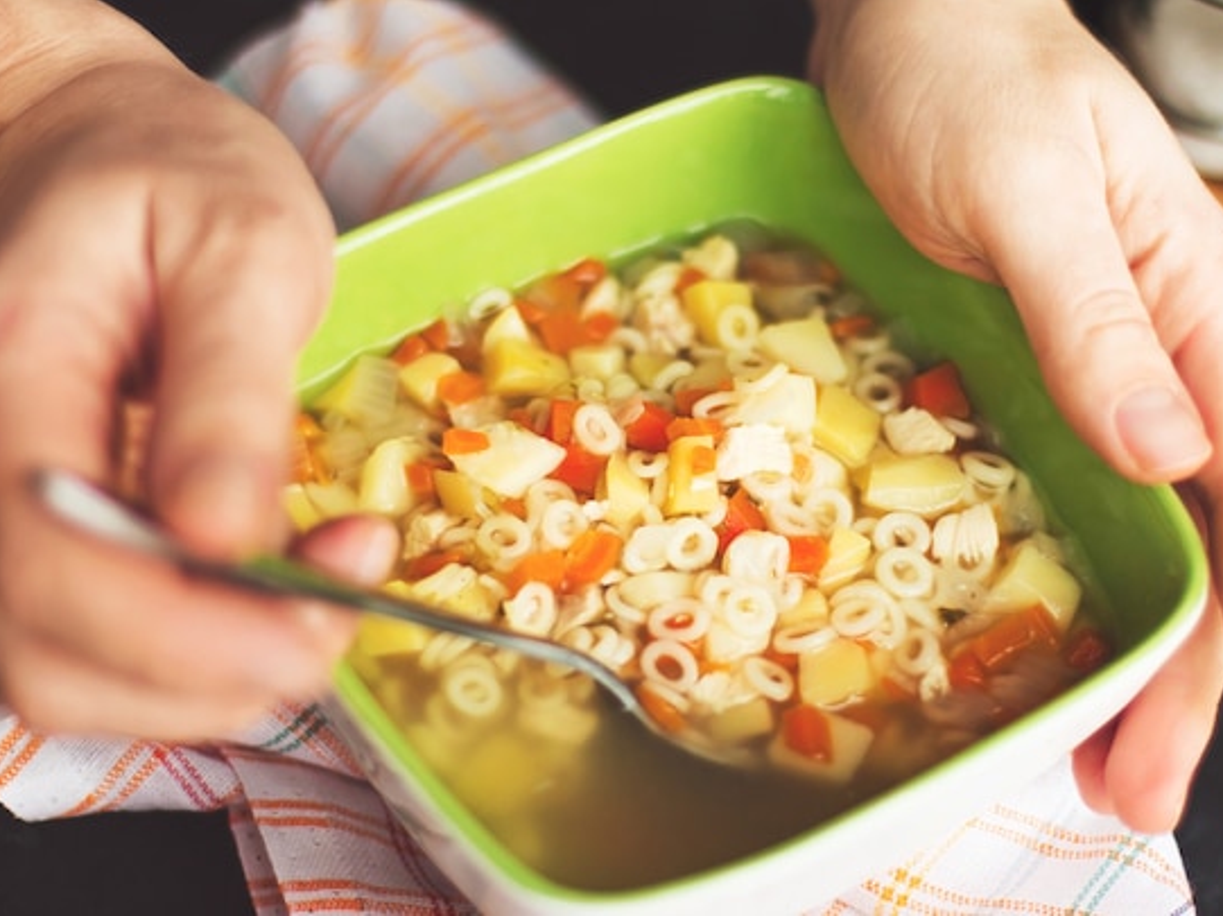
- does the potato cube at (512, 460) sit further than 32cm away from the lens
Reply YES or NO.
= YES.
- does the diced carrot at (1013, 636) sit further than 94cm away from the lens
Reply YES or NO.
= NO.
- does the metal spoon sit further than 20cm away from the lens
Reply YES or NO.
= YES.
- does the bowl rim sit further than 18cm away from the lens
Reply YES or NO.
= YES.
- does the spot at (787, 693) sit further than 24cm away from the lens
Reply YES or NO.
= YES.
